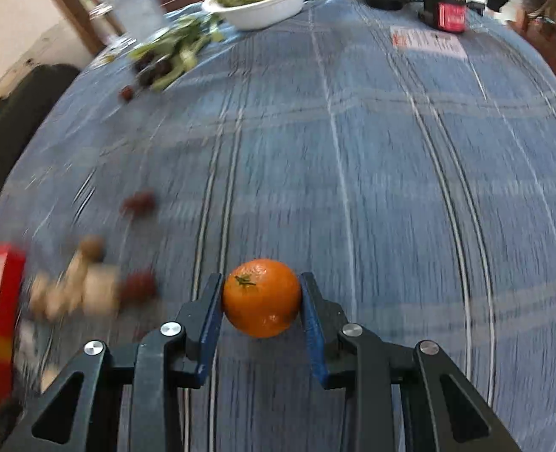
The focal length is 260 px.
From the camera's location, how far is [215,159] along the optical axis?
181mm

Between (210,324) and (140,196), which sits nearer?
(210,324)

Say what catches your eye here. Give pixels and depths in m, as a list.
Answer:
- tangerine (261, 298): 0.100 m

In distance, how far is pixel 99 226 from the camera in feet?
0.60

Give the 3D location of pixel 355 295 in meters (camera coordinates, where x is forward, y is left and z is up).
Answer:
(0.121, -0.038, -0.034)

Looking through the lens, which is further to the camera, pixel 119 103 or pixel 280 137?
pixel 119 103

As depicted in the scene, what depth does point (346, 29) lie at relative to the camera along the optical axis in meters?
0.22

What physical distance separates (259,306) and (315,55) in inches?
9.00

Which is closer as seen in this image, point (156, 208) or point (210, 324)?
point (210, 324)

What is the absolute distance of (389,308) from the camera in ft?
0.37

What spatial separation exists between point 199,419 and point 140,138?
236mm

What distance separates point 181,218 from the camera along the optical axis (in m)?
0.17

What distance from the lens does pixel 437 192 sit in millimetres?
131

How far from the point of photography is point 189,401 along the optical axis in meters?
0.11

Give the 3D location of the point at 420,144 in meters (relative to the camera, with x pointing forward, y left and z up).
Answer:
(0.146, -0.094, 0.052)

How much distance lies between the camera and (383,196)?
139mm

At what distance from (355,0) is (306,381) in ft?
1.44

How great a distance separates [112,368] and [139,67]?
41.0 cm
